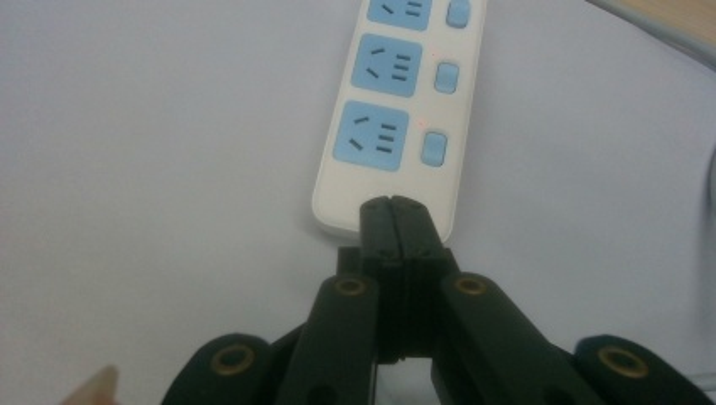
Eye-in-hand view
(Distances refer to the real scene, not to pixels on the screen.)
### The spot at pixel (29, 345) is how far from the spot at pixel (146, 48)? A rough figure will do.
179 mm.

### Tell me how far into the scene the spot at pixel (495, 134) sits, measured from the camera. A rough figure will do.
223 mm.

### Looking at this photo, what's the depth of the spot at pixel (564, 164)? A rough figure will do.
220 mm.

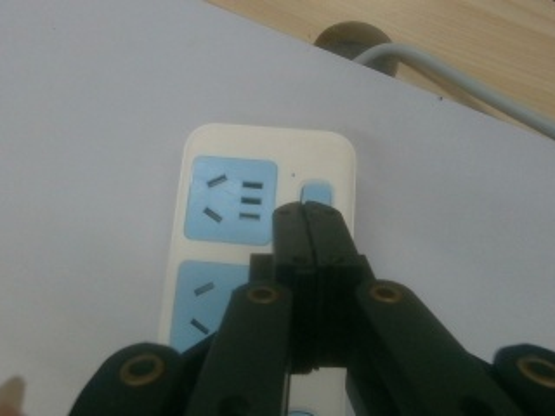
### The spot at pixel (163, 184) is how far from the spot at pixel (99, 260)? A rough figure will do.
46 mm.

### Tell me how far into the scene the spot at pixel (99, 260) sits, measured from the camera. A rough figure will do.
173 mm.

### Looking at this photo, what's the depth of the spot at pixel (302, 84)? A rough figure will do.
190 mm.

